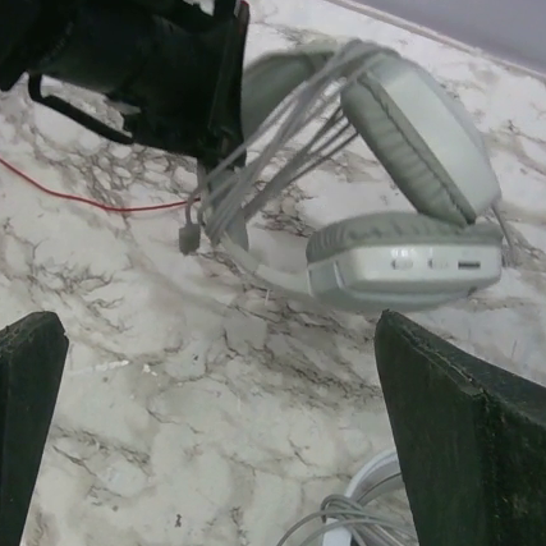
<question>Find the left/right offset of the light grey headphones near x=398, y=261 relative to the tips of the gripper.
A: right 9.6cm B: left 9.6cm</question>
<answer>A</answer>
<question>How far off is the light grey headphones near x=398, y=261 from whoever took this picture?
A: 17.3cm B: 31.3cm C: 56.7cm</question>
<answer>B</answer>
